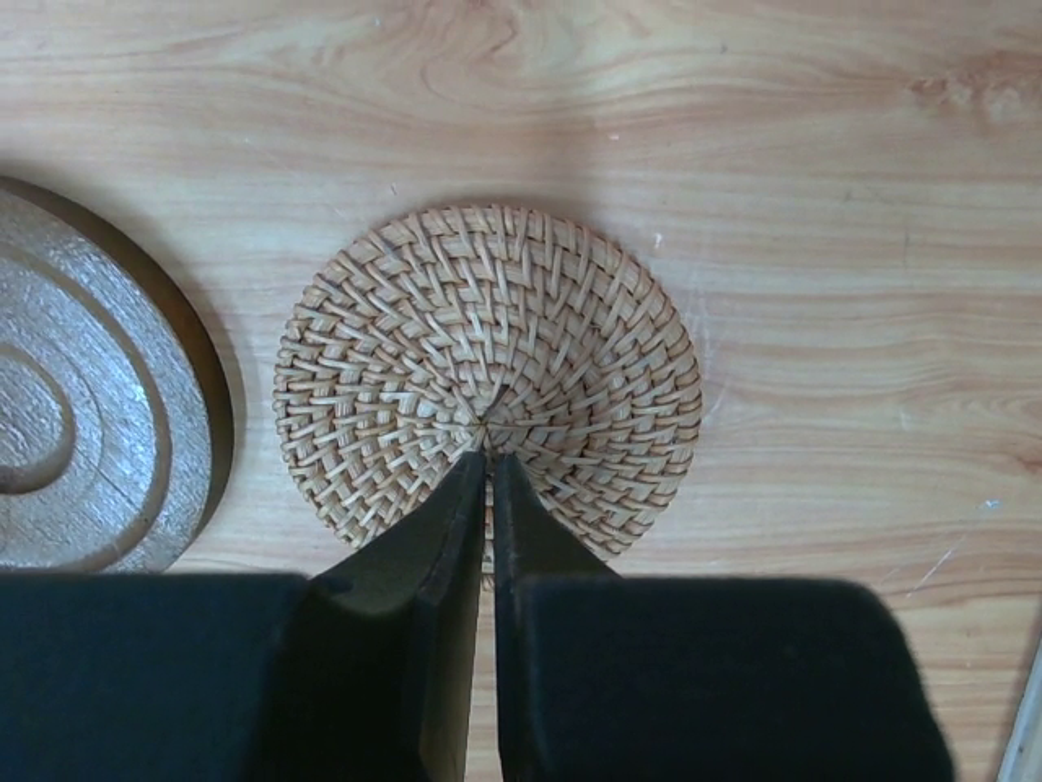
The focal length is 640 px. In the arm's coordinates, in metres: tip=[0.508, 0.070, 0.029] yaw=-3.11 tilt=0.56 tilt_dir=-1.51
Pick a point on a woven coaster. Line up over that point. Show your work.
Woven coaster: at (497, 329)
Spot straight below the gripper: (491, 454)
Error right in the image ≈ 0.002 m
Error up in the image ≈ 0.034 m
Image right, in the arm's axes = (cos(yaw), sin(yaw)) = (cos(-3.11), sin(-3.11)) = (-1.000, -0.032)
Image up, in the arm's axes = (-sin(yaw), cos(yaw)) = (0.032, -1.000)
Move = error right * image right + error up * image up = 0.002 * (-1.000, -0.032) + 0.034 * (0.032, -1.000) = (-0.001, -0.034) m
New position = tip + move = (0.508, 0.070) + (-0.001, -0.034) = (0.507, 0.036) m
Distance to move = sqrt((-0.001)^2 + (-0.034)^2) = 0.034 m
Lined up before moving (within 0.02 m)? 0.034 >= 0.02, so no
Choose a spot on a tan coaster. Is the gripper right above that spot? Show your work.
Tan coaster: at (114, 390)
Spot straight below the gripper: (491, 454)
Error right in the image ≈ -0.086 m
Error up in the image ≈ 0.019 m
Image right, in the arm's axes = (cos(yaw), sin(yaw)) = (cos(-3.11), sin(-3.11)) = (-1.000, -0.032)
Image up, in the arm's axes = (-sin(yaw), cos(yaw)) = (0.032, -1.000)
Move = error right * image right + error up * image up = -0.086 * (-1.000, -0.032) + 0.019 * (0.032, -1.000) = (0.087, -0.016) m
New position = tip + move = (0.508, 0.070) + (0.087, -0.016) = (0.595, 0.054) m
Distance to move = sqrt(0.087^2 + (-0.016)^2) = 0.088 m
Lined up (within 0.02 m)? 0.088 >= 0.02, so no
